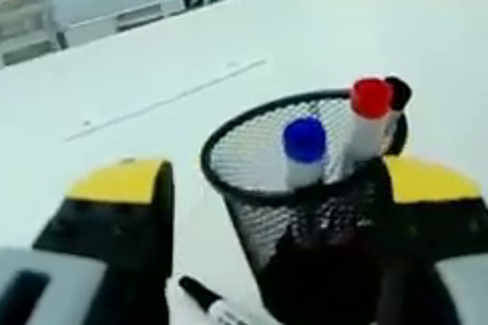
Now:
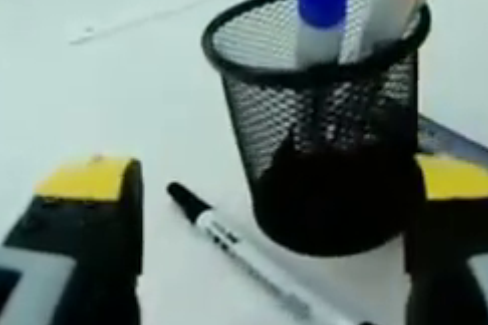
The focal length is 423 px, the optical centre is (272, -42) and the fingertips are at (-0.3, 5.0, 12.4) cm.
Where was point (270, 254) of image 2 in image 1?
out of view
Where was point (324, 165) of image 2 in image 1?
[321, 254]
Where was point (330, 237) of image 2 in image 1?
[331, 316]
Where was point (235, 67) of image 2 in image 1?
[233, 189]
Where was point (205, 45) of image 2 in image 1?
[203, 163]
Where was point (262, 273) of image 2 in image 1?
out of view
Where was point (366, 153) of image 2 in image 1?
[357, 239]
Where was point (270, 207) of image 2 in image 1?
[274, 293]
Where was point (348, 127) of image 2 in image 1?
[341, 218]
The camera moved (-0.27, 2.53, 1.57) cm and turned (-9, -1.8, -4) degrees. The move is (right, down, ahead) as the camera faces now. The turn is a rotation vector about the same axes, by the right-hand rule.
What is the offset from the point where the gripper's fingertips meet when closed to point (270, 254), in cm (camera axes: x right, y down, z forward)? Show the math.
Same point in image 1: out of view, so can't triangulate
Estimated depth ≈ 15.2 cm
Right of the camera ≈ -0.1 cm
Down from the camera ≈ 13.0 cm
Offset = (right, down, depth) - fingertips = (-0.1, 13.0, 15.2) - (-0.3, 5.0, 12.4) = (0.2, 8.0, 2.8) cm
Would closing now pinch that exact spot? no
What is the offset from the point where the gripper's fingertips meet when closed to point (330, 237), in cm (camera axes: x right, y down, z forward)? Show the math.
Same point in image 1: (331, 316)
Lens distortion: too large to triangulate
Estimated depth ≈ 14.4 cm
Right of the camera ≈ 2.3 cm
Down from the camera ≈ 11.4 cm
Offset = (right, down, depth) - fingertips = (2.3, 11.4, 14.4) - (-0.3, 5.0, 12.4) = (2.6, 6.4, 2.0) cm
Would closing now pinch that exact spot? no
